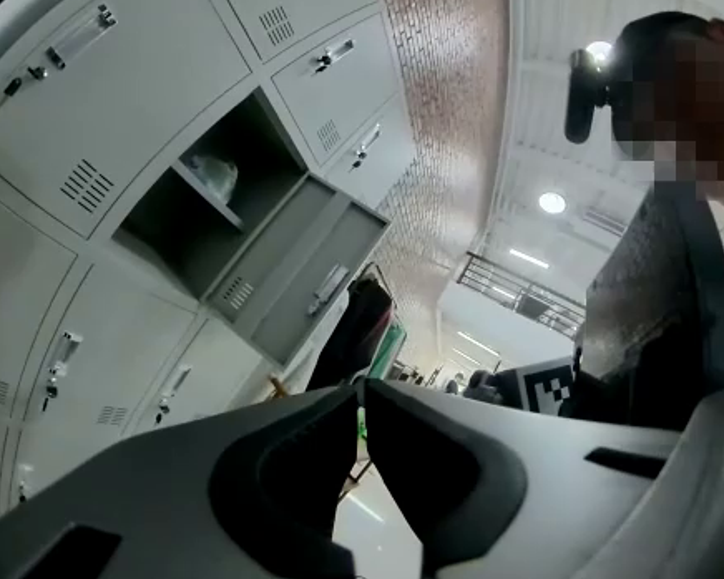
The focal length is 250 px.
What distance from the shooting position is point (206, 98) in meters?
0.324

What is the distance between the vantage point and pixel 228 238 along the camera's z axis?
59.2cm

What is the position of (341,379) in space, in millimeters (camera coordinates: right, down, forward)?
(-115, 506, 1384)

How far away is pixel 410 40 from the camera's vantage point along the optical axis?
1.063m

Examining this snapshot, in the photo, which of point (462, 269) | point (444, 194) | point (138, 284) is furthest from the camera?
point (462, 269)

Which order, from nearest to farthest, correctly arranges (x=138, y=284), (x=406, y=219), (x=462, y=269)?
(x=138, y=284) < (x=406, y=219) < (x=462, y=269)

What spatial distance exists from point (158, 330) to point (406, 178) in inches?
70.96

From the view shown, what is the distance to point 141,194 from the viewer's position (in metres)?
0.328

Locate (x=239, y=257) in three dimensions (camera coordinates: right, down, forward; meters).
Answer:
(-0.295, -0.073, 0.566)

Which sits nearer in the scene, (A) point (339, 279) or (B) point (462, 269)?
(A) point (339, 279)

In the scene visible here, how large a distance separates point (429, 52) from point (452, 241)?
2.728 meters

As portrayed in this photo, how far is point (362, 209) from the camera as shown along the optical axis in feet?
1.935

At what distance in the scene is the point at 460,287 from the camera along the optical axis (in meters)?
4.821

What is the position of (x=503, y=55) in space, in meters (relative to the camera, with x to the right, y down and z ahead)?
(1.826, -2.895, 2.121)

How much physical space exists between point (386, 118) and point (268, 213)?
0.504m

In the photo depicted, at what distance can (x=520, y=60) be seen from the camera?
7.237 feet

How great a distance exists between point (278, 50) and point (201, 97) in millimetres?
190

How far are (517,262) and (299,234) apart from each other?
225.05 inches

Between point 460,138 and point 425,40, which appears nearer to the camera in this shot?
point 425,40

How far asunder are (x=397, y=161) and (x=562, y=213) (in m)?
4.730

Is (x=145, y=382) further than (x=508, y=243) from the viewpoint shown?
No

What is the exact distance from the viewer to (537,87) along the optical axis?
2.415m

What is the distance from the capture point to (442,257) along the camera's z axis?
11.899 feet
